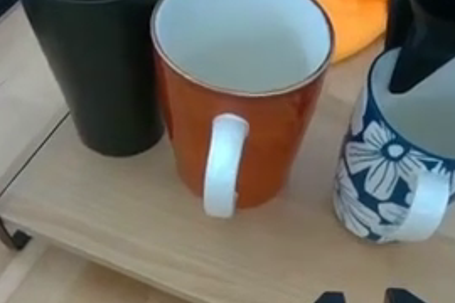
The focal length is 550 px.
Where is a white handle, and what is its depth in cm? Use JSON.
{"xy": [230, 123], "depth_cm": 26.6}
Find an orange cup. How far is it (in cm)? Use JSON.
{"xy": [241, 29], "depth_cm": 31.1}
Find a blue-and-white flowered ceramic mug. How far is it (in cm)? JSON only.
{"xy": [428, 128], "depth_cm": 30.7}
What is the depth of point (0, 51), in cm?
45.5
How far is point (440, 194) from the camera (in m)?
0.284
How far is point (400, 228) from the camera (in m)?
0.319
